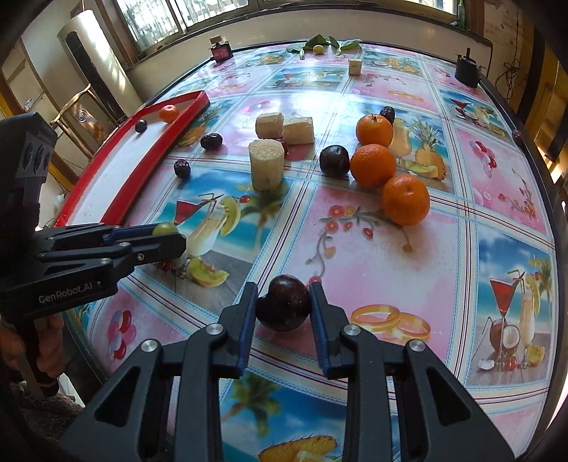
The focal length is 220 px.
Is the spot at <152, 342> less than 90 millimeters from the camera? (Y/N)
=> Y
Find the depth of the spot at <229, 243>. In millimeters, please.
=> 164 millimeters
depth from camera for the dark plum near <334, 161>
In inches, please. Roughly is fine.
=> 6 inches
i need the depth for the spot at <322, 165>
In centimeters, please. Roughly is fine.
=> 17 centimeters
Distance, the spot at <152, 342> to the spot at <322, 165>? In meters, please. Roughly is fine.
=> 0.16 meters
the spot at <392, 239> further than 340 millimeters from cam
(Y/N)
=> N
